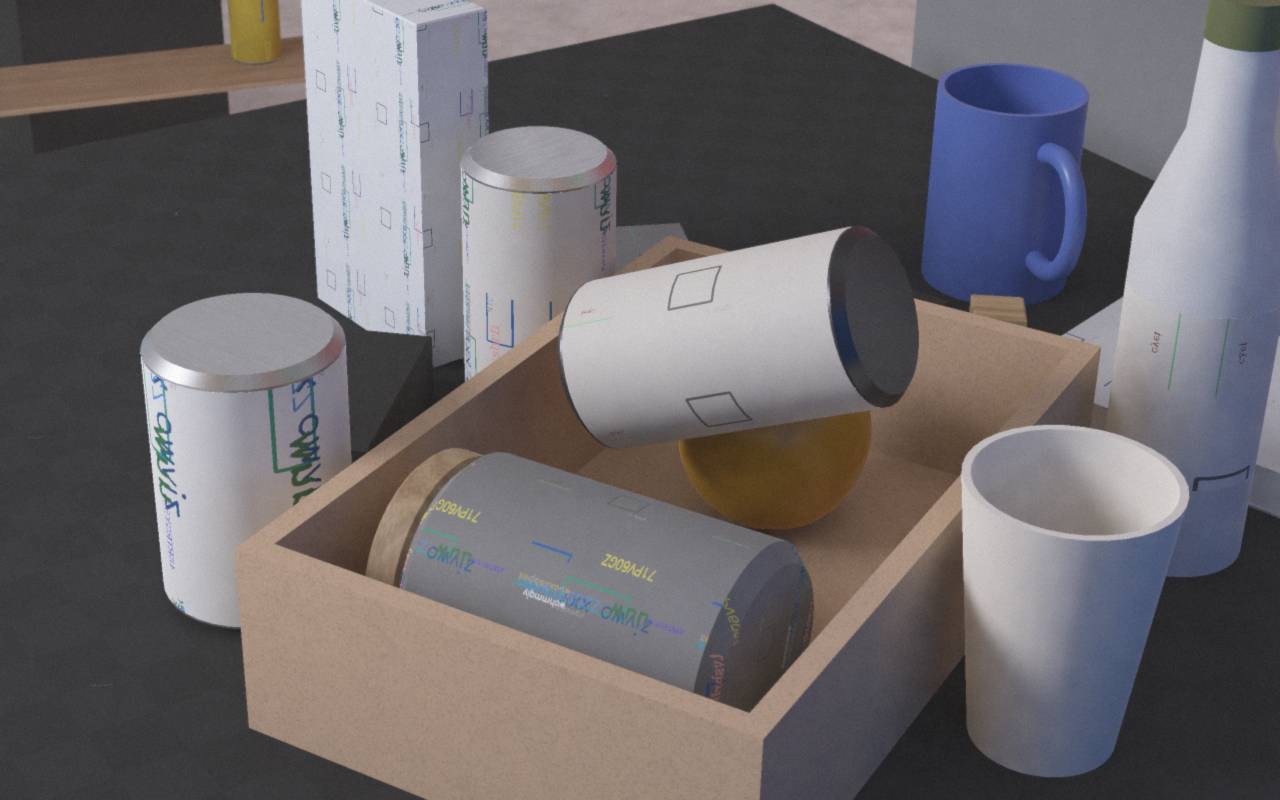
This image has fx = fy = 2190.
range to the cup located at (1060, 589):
712 millimeters
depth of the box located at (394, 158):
977 millimeters
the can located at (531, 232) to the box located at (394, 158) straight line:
101 millimeters
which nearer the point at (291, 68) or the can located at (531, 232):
the can located at (531, 232)
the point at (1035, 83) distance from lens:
1096 millimeters
